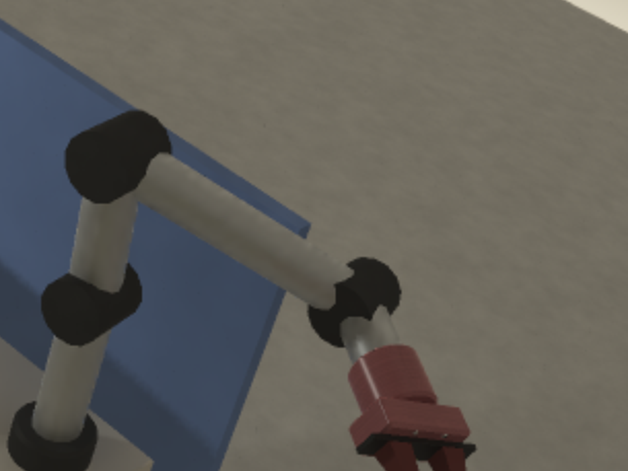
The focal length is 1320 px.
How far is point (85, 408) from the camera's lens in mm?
1197

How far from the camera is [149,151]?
1.069 m

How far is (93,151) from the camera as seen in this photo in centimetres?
105.0

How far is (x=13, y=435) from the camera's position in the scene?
120.5cm

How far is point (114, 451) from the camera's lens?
4.166ft

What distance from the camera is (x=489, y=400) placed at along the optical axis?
2.746 meters

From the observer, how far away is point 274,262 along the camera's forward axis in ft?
3.700

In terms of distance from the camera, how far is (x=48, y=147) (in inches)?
55.03
